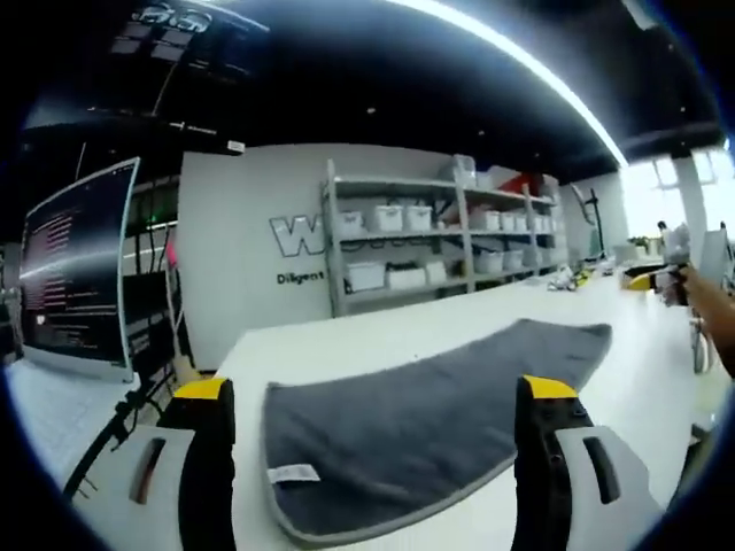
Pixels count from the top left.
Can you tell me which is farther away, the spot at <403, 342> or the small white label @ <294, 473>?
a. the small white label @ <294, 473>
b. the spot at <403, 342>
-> b
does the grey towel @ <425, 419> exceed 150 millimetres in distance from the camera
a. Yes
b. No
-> a
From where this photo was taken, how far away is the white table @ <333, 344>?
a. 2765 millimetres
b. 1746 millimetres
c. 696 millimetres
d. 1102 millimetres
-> c
